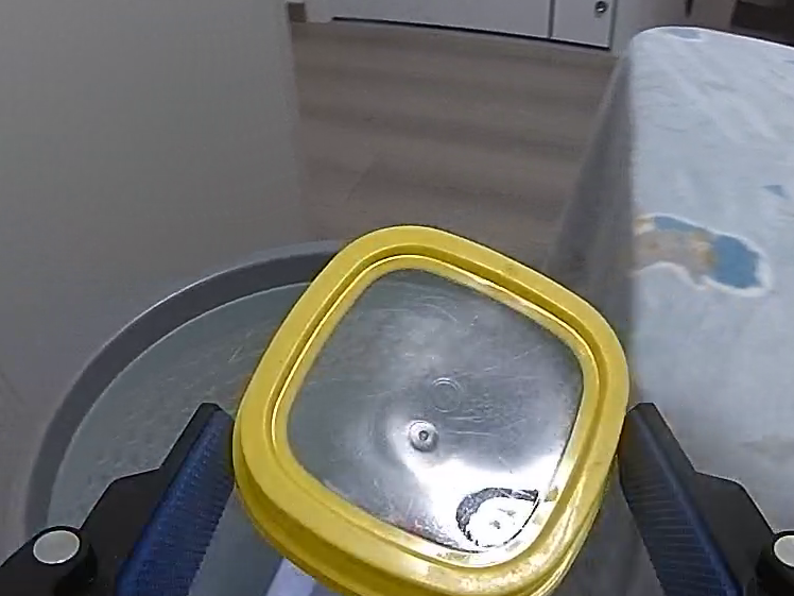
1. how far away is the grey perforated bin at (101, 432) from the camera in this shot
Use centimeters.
Around 27.2 cm.
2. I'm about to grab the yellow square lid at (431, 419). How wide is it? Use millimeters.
Around 61 mm.
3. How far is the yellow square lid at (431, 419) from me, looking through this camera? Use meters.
Around 0.108 m.
